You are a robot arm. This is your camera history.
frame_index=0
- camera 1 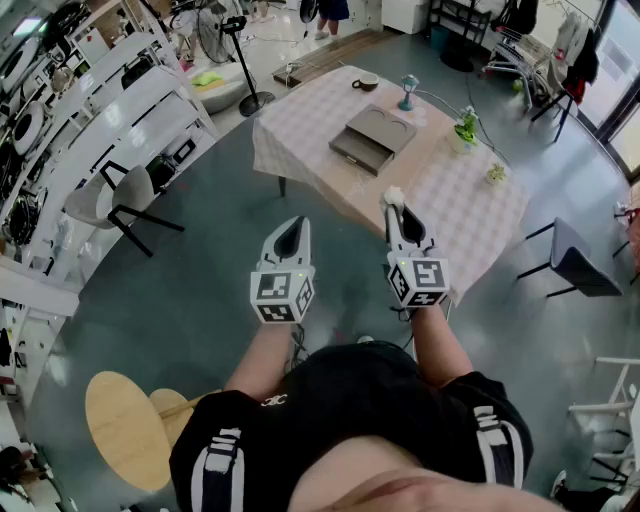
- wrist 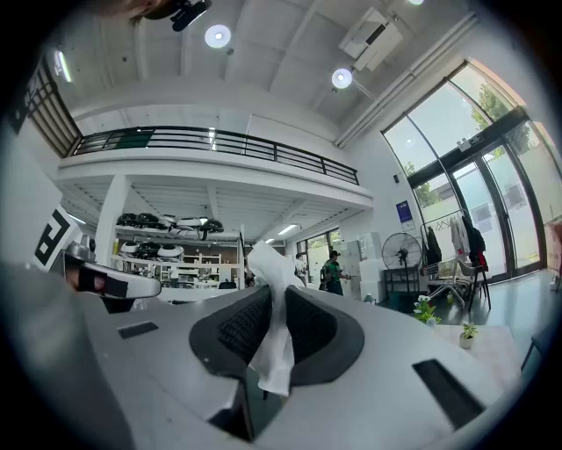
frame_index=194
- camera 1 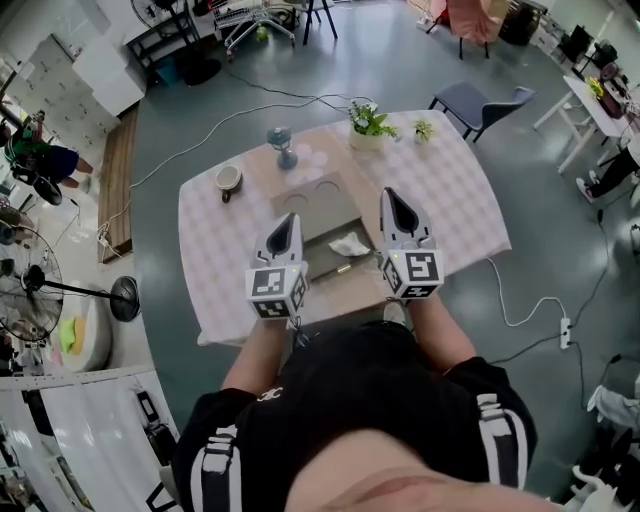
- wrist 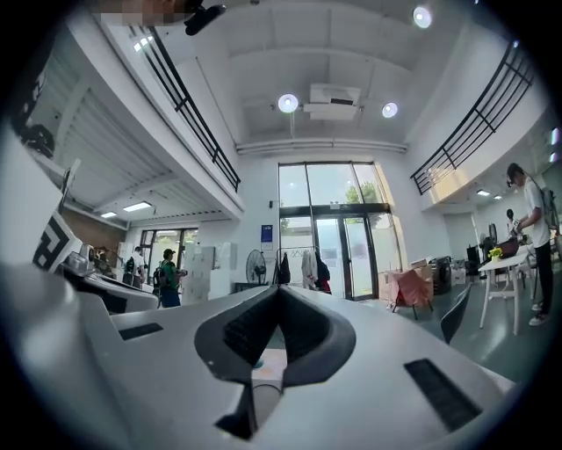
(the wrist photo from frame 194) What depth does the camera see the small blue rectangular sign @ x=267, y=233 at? 3.64 m.
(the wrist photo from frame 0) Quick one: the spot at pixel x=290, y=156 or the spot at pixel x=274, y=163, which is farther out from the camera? The spot at pixel x=290, y=156.
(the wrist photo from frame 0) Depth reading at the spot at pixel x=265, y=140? 2.78 m.
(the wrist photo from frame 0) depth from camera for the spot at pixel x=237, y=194 2.92 m.
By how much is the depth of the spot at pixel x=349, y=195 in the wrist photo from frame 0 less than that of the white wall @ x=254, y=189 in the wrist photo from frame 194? 1.11 m.
